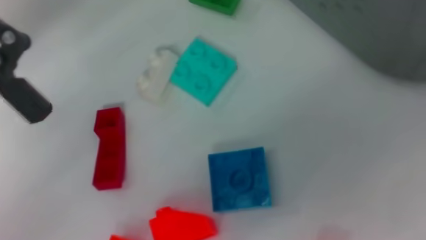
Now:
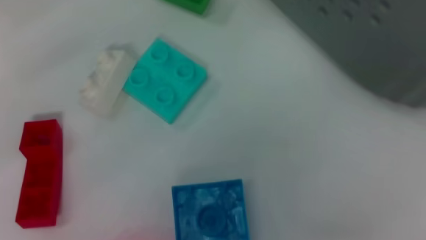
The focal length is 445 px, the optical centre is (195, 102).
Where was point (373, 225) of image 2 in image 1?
[377, 183]
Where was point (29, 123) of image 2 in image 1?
[100, 110]
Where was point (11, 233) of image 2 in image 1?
[90, 194]
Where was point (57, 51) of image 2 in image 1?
[118, 53]
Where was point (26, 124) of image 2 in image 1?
[98, 111]
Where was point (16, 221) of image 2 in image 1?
[93, 184]
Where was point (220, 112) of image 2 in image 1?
[248, 95]
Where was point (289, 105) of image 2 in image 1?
[306, 87]
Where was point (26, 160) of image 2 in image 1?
[99, 138]
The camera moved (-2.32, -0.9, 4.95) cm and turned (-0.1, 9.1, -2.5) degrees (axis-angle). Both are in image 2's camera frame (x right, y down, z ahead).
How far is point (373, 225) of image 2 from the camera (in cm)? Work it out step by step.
Same point in image 1: (377, 183)
Lens distortion: small
With the camera's turn undone = (377, 183) rotated by (0.1, -9.1, 2.5) degrees = (295, 184)
Shift in x = 295 − 373 = -78 px
Pixels from centre = 295 − 195 = 100 px
Depth = (focal length × move right − pixels from centre × move ahead) / shift = (445 × (-2.32) − 100 × 4.95) / (-78) = (-1032.4 − 495) / (-78) = -1527.4 / (-78) = 19.6 cm
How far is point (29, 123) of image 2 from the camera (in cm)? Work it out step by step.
Same point in image 1: (100, 110)
Lens distortion: small
With the camera's turn undone = (100, 110) rotated by (0.1, -9.1, 2.5) degrees = (23, 104)
Shift in y = 104 − 123 = -19 px
Pixels from centre = 104 − 102 = 2 px
Depth = (focal length × move down − pixels from centre × move ahead) / shift = (445 × (-0.9) − 2 × 4.95) / (-19) = (-400.5 − 9.9) / (-19) = -410.4 / (-19) = 21.6 cm
